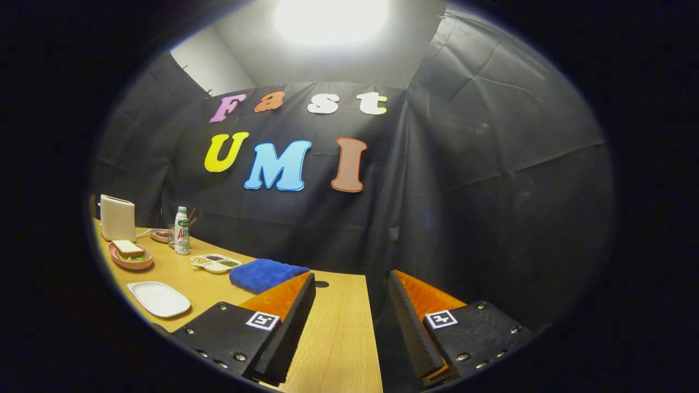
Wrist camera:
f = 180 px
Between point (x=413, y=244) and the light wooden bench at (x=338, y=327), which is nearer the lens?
light wooden bench at (x=338, y=327)

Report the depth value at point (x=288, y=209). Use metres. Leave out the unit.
0.828

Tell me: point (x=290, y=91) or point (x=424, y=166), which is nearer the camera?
point (x=424, y=166)

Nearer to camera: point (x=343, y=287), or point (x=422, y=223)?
point (x=343, y=287)

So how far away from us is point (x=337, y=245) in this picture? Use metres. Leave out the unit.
0.808

